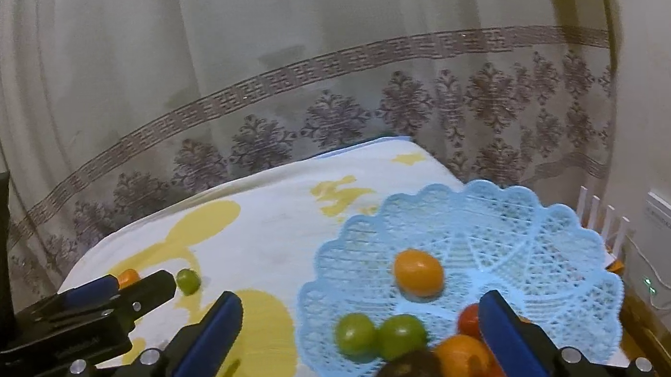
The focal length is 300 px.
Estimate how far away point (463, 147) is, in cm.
54.1
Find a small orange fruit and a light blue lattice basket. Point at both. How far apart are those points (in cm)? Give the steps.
Small orange fruit: pixel (418, 273), depth: about 21.8 cm
Light blue lattice basket: pixel (493, 238), depth: about 24.0 cm
Offset in the image plane: about 7.7 cm
Depth offset = 24.0 - 21.8 = 2.2 cm
Distance = sqrt(offset in the image plane^2 + depth offset^2) = sqrt(7.7^2 + 2.2^2) = 8.0 cm
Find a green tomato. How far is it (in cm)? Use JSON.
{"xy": [402, 334], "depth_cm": 17.5}
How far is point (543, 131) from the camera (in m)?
0.686
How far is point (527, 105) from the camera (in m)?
0.619
